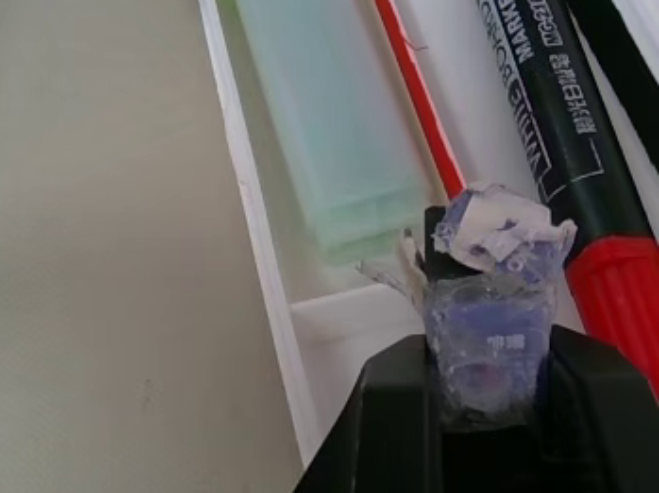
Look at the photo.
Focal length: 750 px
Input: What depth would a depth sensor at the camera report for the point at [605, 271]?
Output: About 0.124 metres from the camera.
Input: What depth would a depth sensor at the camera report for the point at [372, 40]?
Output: About 0.166 metres from the camera.
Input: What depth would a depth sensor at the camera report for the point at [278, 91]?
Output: About 0.152 metres from the camera.
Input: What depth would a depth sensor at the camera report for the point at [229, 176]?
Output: About 0.157 metres from the camera.
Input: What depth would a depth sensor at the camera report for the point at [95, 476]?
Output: About 0.128 metres from the camera.
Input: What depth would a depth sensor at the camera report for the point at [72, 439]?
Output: About 0.131 metres from the camera.
